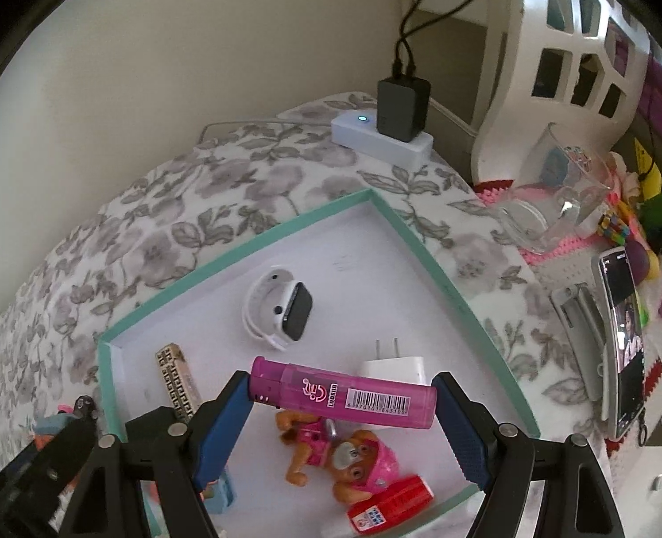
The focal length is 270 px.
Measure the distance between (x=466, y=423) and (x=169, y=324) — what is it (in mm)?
239

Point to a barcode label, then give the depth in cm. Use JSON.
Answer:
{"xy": [377, 403], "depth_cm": 9.8}

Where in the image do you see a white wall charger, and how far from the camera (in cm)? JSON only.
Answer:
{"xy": [394, 365], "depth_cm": 15.1}

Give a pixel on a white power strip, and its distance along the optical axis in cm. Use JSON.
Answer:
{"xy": [347, 129], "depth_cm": 28.7}

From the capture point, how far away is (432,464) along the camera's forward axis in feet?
0.45

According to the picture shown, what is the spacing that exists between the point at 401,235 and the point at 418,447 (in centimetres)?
15.7

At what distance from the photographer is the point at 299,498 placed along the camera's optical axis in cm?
13.4

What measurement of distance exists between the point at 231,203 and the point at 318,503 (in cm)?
28.9

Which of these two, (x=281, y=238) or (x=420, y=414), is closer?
(x=420, y=414)

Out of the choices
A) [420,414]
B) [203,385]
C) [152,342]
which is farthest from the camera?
[152,342]

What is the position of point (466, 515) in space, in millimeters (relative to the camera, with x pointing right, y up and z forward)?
(94, -166, 111)

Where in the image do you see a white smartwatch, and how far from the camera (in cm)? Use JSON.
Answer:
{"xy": [281, 307], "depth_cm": 17.1}

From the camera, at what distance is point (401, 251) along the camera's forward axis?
219 mm

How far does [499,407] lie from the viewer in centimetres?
14.7

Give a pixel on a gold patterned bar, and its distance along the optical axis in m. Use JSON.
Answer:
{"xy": [177, 378], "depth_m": 0.171}

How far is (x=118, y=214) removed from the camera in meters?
0.32

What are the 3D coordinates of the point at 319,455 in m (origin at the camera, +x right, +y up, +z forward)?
(-0.008, -0.105, 0.129)

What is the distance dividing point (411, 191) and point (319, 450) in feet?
0.79

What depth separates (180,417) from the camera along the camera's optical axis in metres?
0.16

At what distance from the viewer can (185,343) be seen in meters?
0.20

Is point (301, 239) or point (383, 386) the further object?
point (301, 239)

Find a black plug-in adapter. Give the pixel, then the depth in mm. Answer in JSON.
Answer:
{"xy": [401, 107], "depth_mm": 225}

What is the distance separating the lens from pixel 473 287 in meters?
0.20
